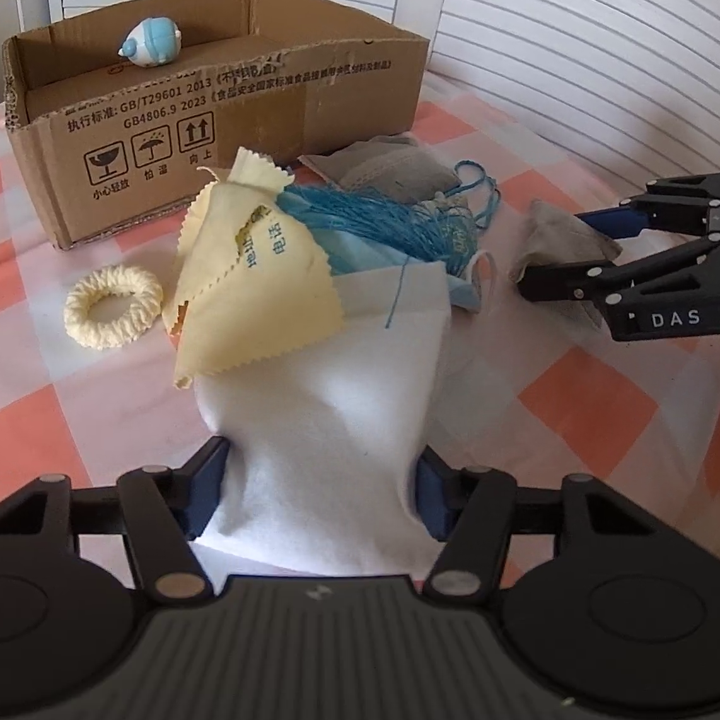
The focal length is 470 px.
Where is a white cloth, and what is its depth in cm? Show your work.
Position in the image: (325, 423)
Edge pixels: (200, 411), (425, 420)
Size in pixels = sqrt((425 - 200)^2 + (420 - 411)^2) = 225 px
Actual size ≈ 6.4 cm
Distance from the camera = focal length * actual size / size in pixels = 470 * 6.4 / 225 = 13.4 cm
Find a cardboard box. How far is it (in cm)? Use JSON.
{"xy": [279, 73], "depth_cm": 21.3}
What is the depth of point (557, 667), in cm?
3.8
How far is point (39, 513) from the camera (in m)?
0.077
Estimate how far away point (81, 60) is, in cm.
32.7
